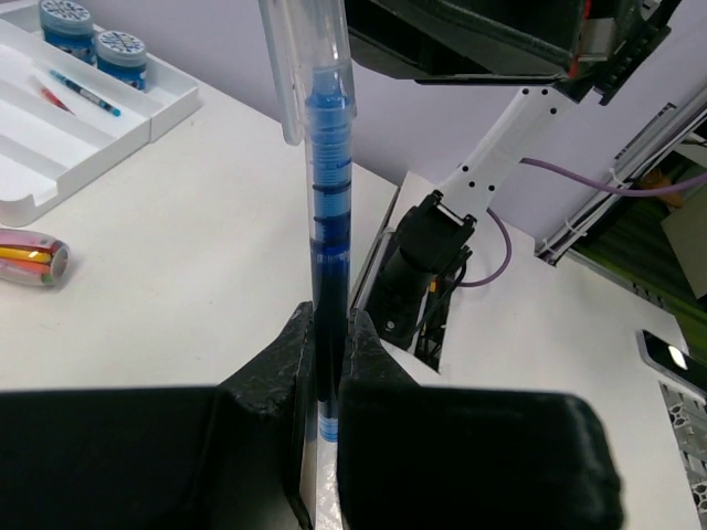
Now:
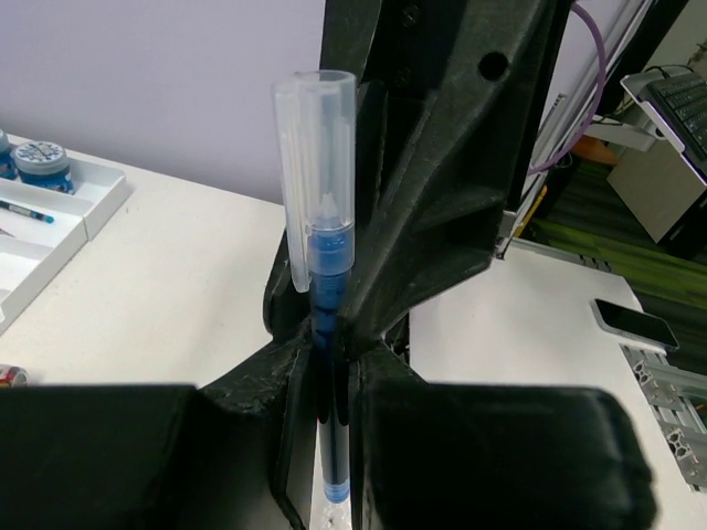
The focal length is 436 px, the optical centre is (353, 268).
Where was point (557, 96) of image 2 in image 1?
[665, 103]
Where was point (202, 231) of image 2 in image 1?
[262, 162]
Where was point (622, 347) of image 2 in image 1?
[661, 385]
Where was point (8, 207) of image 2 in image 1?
[79, 90]
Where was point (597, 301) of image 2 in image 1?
[644, 332]
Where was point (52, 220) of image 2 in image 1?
[119, 113]
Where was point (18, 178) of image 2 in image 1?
[95, 64]
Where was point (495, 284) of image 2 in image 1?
[542, 289]
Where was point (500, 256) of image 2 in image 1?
[553, 263]
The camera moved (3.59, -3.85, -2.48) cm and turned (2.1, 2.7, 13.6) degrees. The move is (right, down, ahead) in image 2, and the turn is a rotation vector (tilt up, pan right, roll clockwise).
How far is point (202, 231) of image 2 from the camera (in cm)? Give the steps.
Same point in image 1: (262, 162)
Lens distortion: small
Without the rotation = (262, 162) rotated by (-2.1, -2.7, -13.6) degrees = (221, 204)
Disparity in y = 204 - 231 = -27 px
Pixels from centre = 204 - 268 = -64 px
Depth = (focal length · move down - pixels from centre · move ahead) / disparity = (436 · (-3.85) - (-64) · (-2.48)) / (-27) = (-1678.6 - 158.72) / (-27) = -1837.32 / (-27) = 68.0 cm
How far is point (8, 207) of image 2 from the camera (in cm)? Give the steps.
Same point in image 1: (79, 90)
Lens distortion: small
Without the rotation = (79, 90) rotated by (-2.1, -2.7, -13.6) degrees = (19, 176)
Disparity in y = 176 - 207 = -31 px
Pixels from centre = 176 - 268 = -92 px
Depth = (focal length · move down - pixels from centre · move ahead) / disparity = (436 · (-3.85) - (-92) · (-2.48)) / (-31) = (-1678.6 - 228.16) / (-31) = -1906.76 / (-31) = 61.5 cm
